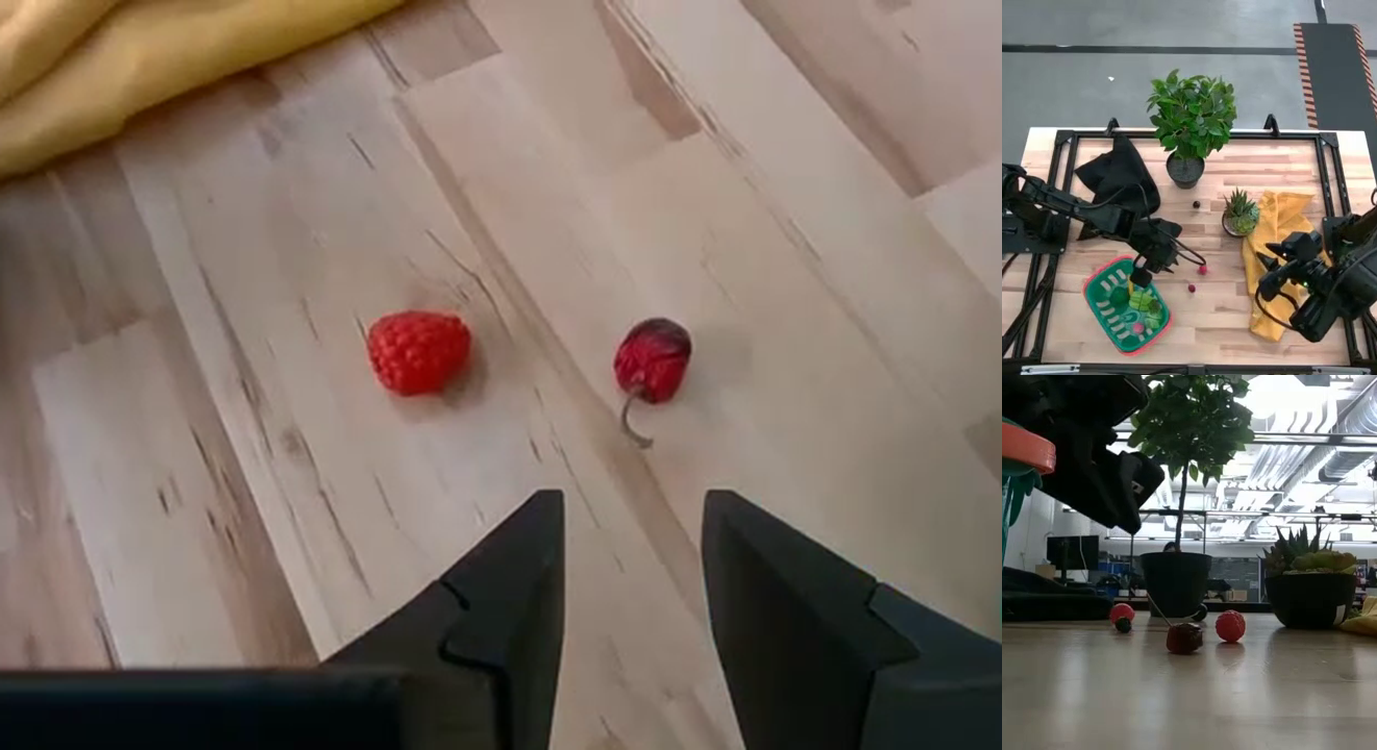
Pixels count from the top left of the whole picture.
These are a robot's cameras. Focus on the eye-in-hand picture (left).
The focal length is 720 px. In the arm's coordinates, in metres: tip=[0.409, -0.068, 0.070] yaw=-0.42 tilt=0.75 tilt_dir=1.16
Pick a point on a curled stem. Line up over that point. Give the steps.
Curled stem: at (624, 427)
Where the gripper would land: (624, 601)
Offset right in the picture ≈ 0.001 m
Offset up in the picture ≈ 0.047 m
Picture right, in the arm's axes = (cos(yaw), sin(yaw)) = (cos(-0.42), sin(-0.42)) = (0.913, -0.408)
Picture up, in the arm's axes = (-sin(yaw), cos(yaw)) = (0.408, 0.913)
Move = offset right × picture right + offset up × picture up = 0.001 × (0.913, -0.408) + 0.047 × (0.408, 0.913) = (0.020, 0.043) m
Goal = tip + move = (0.409, -0.068) + (0.020, 0.043) = (0.429, -0.025) m
Distance to move = √(0.020² + 0.043²) = 0.047 m
Lined up to begin with (within 0.02 m)? 0.047 ≥ 0.02, so no
